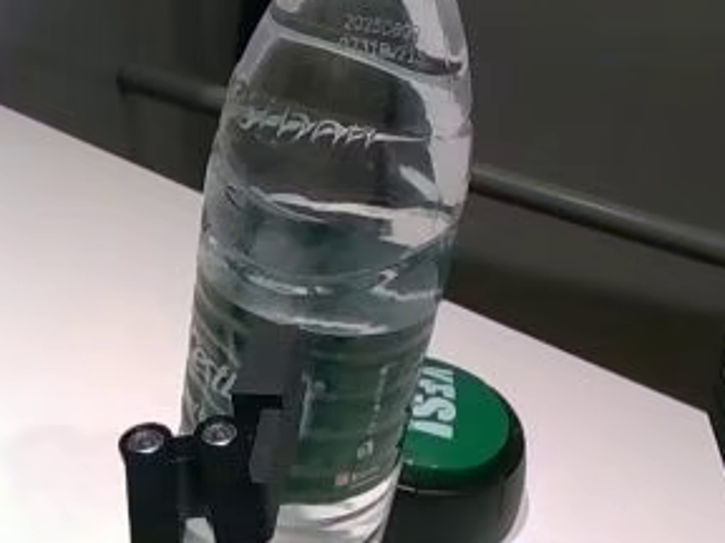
How much distance separates the camera from the point at (227,343)? A rough figure will do. Write numbers in words.
twenty-four centimetres
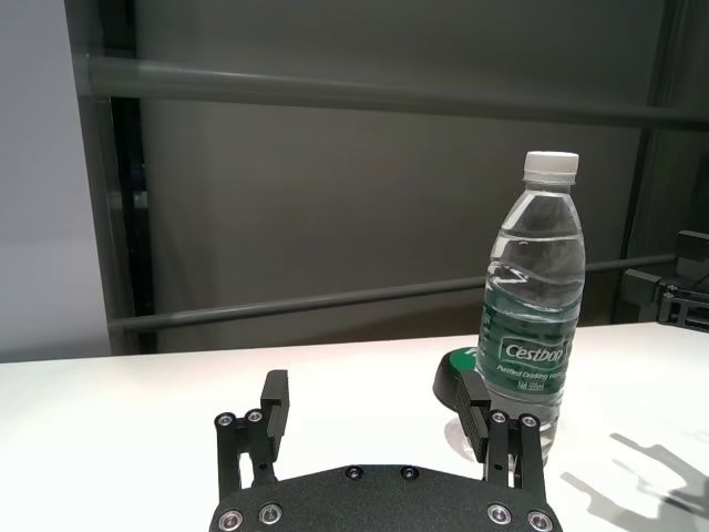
How much distance separates the camera from the point at (27,449)? A rough figure will do. Write numbers in words.
thirty-two centimetres
